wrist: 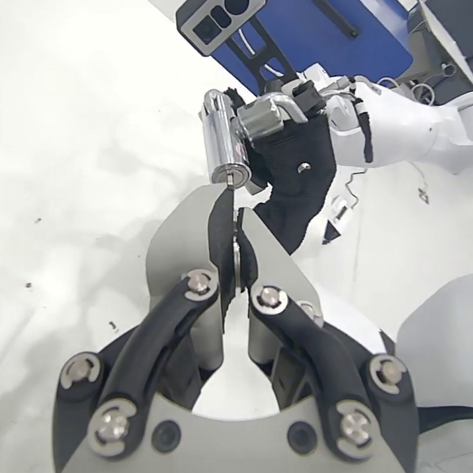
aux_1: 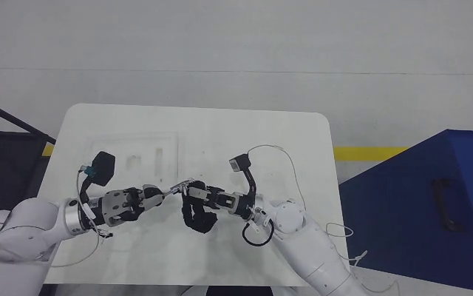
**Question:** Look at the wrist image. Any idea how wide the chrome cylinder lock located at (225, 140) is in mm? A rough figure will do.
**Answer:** about 17 mm

